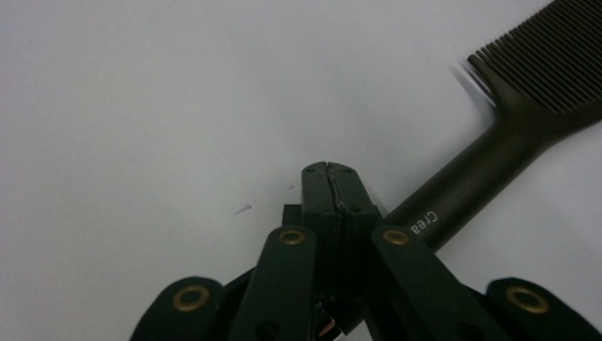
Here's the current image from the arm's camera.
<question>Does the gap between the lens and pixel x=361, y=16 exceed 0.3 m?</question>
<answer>no</answer>
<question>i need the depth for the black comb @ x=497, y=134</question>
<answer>roughly 0.115 m</answer>
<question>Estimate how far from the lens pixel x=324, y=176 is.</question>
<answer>roughly 0.093 m</answer>
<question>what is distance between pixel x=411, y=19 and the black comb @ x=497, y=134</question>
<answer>roughly 0.062 m</answer>
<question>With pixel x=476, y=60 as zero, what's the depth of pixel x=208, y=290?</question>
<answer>roughly -0.070 m</answer>
